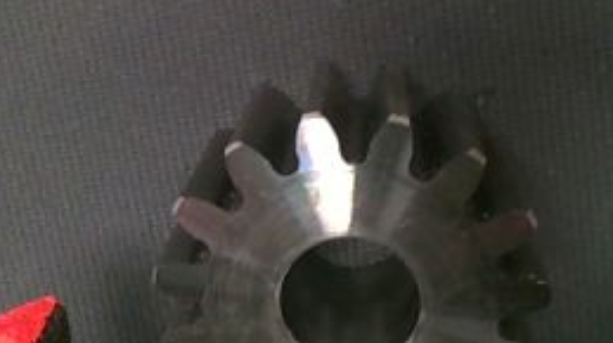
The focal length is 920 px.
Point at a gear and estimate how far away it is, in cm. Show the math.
Position in the image: (346, 270)
Opposite edges: (162, 290), (529, 252)
Apparent span = √((529 - 162)² + (290 - 252)²) = 369 px
Physical span ≈ 3.9 cm
Depth = focal length · physical span / apparent span = 920 · 3.9 / 369 = 9.7 cm
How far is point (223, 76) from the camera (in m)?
0.123
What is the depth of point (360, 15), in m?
0.120
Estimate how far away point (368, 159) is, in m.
0.091
